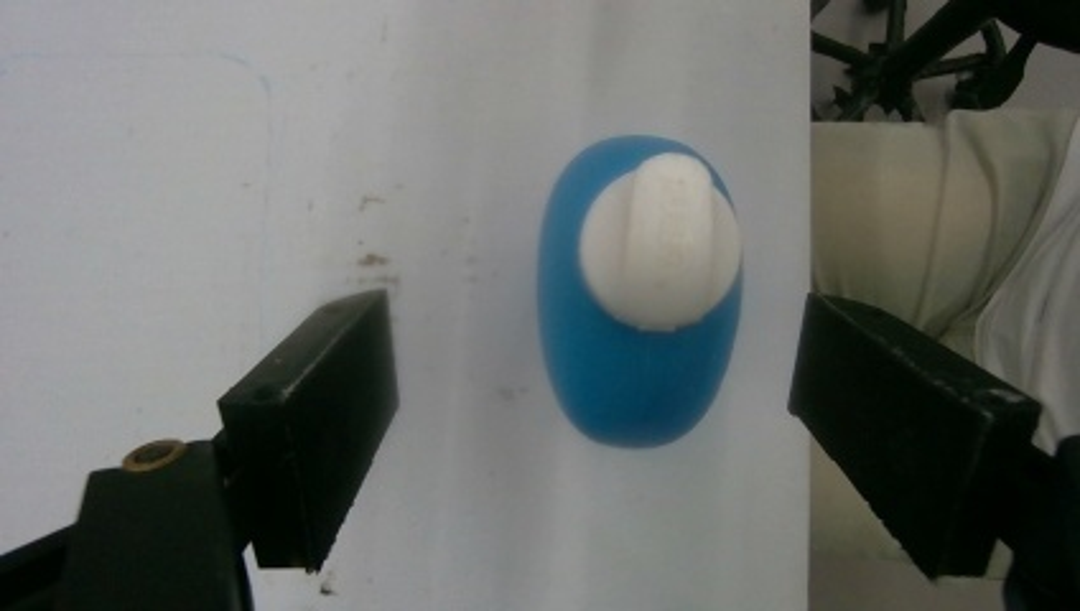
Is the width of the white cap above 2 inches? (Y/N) N
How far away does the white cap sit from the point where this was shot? The camera sees the white cap at a depth of 4.1 inches.
